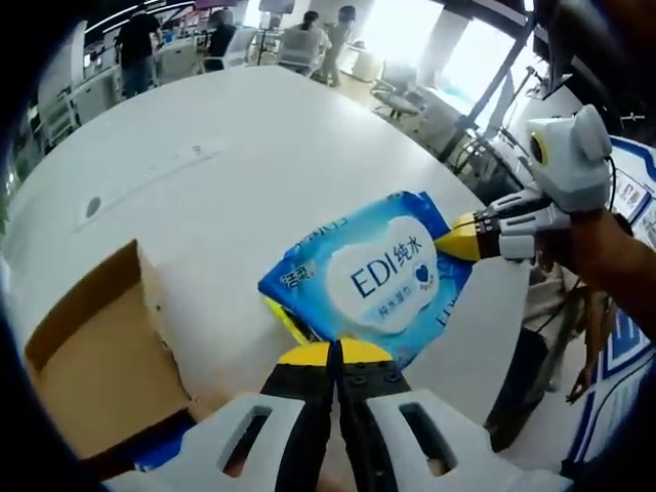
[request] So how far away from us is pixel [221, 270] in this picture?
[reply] Estimated at 7.8 inches.
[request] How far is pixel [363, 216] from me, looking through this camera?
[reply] Its depth is about 6.1 inches.
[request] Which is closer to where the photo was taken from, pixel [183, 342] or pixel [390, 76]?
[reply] Closer: pixel [183, 342]
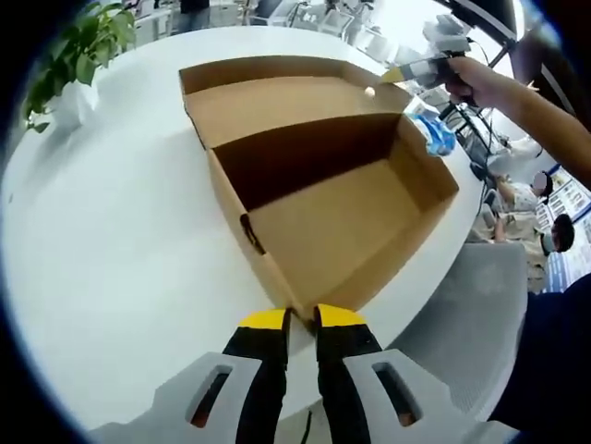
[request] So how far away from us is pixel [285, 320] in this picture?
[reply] Estimated at 3.6 inches.
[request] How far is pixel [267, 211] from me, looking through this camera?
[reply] Its depth is about 8.5 inches.
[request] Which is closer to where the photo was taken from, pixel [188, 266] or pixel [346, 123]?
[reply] Closer: pixel [188, 266]
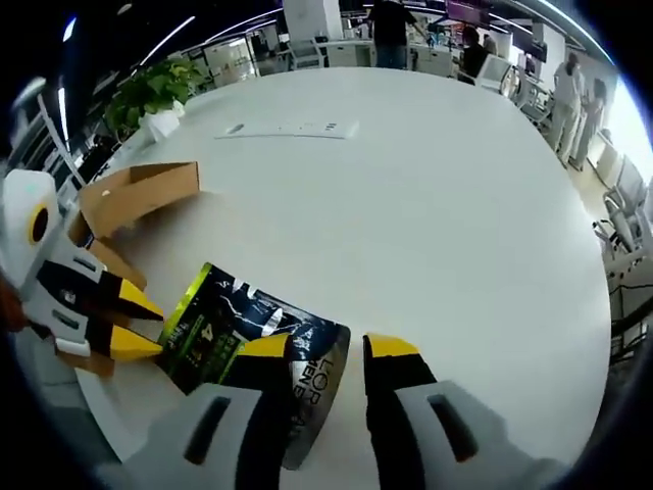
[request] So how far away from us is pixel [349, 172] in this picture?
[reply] Estimated at 9.3 inches.
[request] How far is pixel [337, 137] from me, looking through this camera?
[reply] Its depth is about 11.3 inches.
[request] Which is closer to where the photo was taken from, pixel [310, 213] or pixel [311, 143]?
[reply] Closer: pixel [310, 213]
